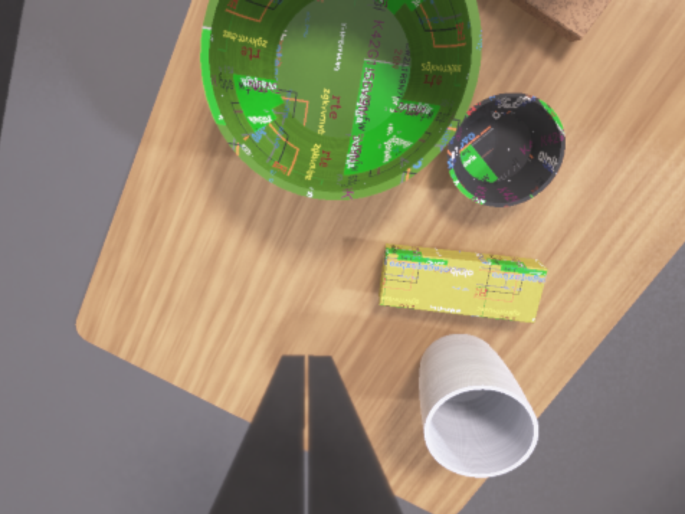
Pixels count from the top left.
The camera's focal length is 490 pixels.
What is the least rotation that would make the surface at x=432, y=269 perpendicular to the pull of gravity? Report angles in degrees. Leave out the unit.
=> 0
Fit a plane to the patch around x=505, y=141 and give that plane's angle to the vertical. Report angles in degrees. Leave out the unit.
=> 90
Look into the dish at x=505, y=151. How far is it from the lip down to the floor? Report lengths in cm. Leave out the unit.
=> 2.2
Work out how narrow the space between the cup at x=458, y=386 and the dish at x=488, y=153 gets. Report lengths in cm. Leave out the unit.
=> 9.2
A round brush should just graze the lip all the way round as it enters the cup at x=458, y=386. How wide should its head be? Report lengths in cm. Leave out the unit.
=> 5.9
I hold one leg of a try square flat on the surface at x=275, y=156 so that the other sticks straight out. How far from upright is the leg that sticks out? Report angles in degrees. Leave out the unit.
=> 76
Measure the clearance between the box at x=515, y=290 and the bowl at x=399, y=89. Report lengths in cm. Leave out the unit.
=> 5.4
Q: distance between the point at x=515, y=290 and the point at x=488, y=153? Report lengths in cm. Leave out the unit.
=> 8.7
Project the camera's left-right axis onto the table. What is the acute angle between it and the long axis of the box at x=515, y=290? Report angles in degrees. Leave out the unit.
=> 6
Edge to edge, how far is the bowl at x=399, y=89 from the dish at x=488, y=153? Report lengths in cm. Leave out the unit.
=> 1.4
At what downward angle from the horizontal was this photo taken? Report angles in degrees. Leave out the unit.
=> 72
